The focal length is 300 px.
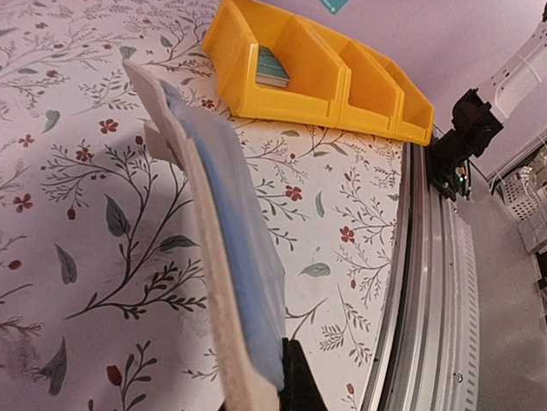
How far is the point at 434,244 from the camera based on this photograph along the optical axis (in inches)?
13.33

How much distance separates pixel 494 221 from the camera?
0.525m

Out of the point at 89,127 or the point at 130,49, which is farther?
the point at 130,49

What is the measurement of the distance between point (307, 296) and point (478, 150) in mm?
414

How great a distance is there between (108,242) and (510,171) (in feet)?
2.823

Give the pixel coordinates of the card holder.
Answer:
[218, 224]

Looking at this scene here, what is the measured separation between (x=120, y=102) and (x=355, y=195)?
0.249 metres

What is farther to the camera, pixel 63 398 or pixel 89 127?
pixel 89 127

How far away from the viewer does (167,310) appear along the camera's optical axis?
158 millimetres

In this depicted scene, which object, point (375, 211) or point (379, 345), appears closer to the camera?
point (379, 345)

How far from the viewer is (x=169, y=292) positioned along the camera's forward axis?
0.540 feet

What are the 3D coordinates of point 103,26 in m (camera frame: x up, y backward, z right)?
(0.216, -0.273, -0.207)

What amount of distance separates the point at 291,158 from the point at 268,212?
77mm

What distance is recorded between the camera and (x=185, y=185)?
21.3cm

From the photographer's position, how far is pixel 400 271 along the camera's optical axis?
0.277 m

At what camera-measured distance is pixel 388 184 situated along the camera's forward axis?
0.360 m

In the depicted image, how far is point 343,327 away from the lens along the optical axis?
0.208 meters

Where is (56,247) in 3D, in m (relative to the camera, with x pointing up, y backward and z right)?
(-0.025, -0.142, -0.128)
